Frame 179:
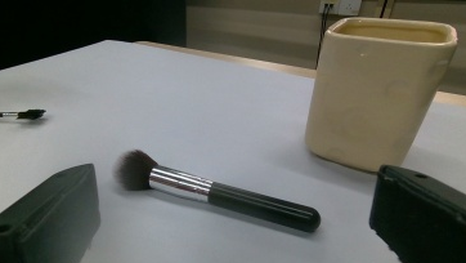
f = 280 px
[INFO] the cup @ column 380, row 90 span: 131 mm.
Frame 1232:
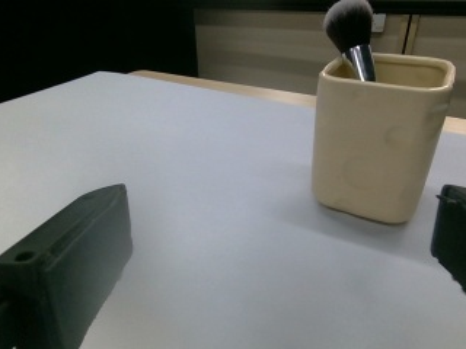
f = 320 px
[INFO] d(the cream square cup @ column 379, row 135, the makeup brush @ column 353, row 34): 83 mm.
